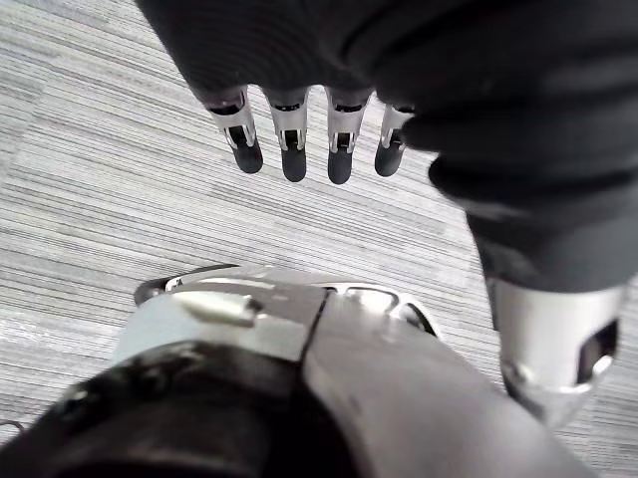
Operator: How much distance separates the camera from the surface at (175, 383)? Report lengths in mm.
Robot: 76 mm
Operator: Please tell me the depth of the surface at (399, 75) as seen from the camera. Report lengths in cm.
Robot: 5.4 cm
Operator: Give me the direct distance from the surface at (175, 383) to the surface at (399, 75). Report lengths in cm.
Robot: 8.6 cm
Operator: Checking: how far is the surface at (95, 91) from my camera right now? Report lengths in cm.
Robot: 57.8 cm
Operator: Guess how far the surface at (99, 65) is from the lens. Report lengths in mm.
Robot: 583 mm
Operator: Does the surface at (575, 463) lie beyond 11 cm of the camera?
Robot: no
